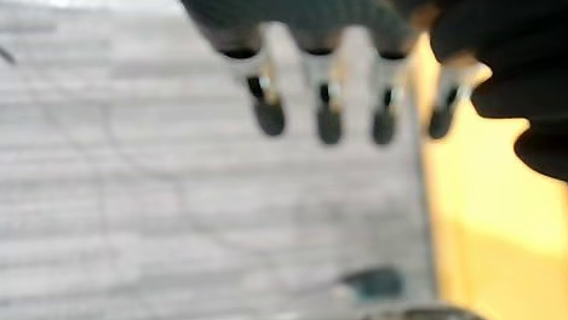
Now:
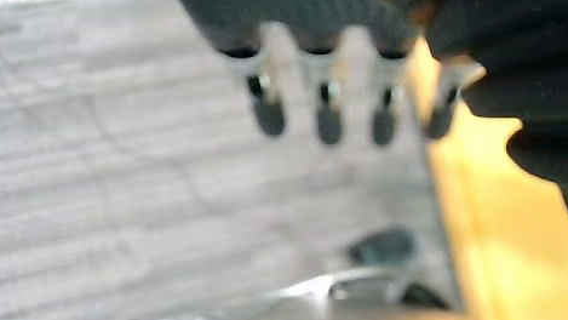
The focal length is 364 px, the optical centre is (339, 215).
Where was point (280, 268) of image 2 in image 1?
[267, 291]
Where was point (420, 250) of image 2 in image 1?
[409, 291]
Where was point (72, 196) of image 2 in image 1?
[75, 194]
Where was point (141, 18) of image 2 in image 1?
[172, 37]
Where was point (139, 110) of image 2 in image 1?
[156, 121]
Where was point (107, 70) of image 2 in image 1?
[131, 80]
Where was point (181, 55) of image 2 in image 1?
[204, 75]
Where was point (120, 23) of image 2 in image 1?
[152, 39]
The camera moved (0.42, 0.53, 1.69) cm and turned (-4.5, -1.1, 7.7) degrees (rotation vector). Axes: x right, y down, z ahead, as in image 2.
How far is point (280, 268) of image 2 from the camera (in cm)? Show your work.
Match in image 1: (267, 291)
Lens distortion: small
With the camera's turn undone = (267, 291) rotated by (4.5, 1.1, -7.7) degrees = (284, 270)
Parallax in x = 284 - 280 = 4 px, too small to triangulate
Depth: about 54.0 cm
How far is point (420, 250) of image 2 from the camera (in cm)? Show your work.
Match in image 1: (409, 291)
Lens distortion: small
With the camera's turn undone = (409, 291) rotated by (4.5, 1.1, -7.7) degrees = (423, 252)
Parallax in x = 423 - 420 = 3 px, too small to triangulate
Depth: about 56.1 cm
